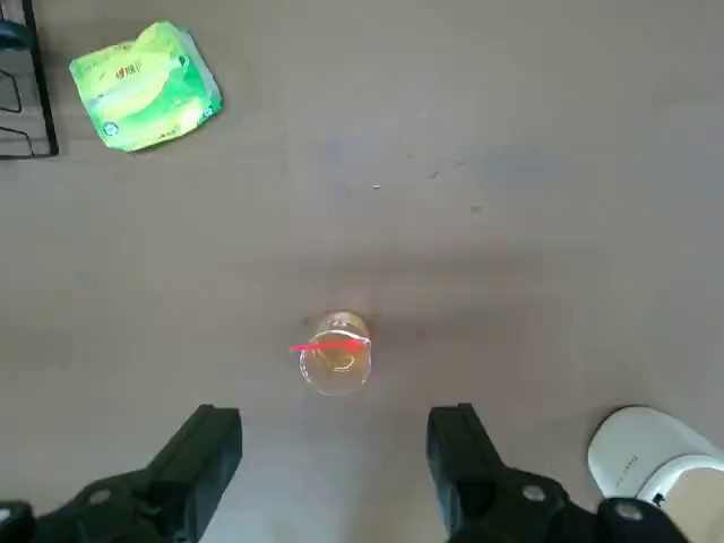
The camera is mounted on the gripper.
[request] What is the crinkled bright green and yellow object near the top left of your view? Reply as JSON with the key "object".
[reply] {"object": "plastic packet"}
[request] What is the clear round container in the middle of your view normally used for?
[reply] holding liquid
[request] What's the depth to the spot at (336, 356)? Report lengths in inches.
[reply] Around 21 in.
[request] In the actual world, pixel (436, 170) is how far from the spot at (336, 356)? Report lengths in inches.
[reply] Looks like 10 in.
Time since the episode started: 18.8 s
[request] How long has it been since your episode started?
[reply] It has been 18.8 seconds since the episode started.
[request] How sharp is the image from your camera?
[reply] The image is slightly soft, but the main objects are still easy to make out.
